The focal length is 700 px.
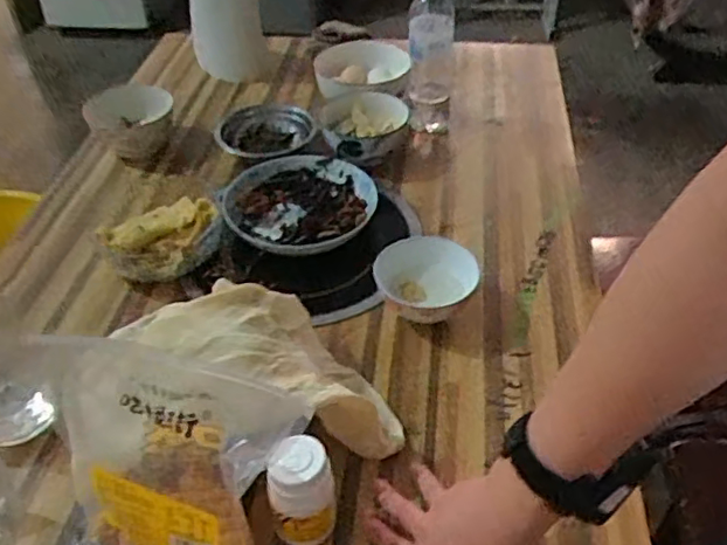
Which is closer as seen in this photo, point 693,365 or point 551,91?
point 693,365

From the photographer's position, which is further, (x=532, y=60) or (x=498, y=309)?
(x=532, y=60)

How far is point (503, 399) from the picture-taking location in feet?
2.319

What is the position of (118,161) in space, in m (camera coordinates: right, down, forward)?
(-0.375, -0.169, 1.069)

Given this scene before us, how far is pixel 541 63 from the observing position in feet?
4.210

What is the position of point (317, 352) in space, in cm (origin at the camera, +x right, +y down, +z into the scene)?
(-4.9, 8.5, 73.8)

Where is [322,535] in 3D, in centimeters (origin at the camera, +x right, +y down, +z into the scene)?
(-3.5, 22.1, 58.8)

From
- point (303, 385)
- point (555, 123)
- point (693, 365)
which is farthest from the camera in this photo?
point (555, 123)

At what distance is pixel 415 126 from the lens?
1.077 meters

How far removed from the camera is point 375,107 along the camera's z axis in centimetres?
103.0

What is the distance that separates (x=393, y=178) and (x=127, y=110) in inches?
16.63

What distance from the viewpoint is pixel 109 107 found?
1.032 meters

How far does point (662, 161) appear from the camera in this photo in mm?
2706

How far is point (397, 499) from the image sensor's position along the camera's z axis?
0.607 m

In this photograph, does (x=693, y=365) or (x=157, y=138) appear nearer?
(x=693, y=365)

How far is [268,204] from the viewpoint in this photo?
939 mm

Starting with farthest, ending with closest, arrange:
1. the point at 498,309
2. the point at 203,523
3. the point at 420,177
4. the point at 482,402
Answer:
the point at 420,177 → the point at 498,309 → the point at 482,402 → the point at 203,523

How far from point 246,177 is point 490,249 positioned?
14.09 inches

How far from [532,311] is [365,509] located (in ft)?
1.030

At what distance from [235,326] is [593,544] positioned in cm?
35.8

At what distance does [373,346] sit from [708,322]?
0.438m

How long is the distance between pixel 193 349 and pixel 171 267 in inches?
9.67

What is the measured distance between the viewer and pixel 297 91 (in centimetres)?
122.7
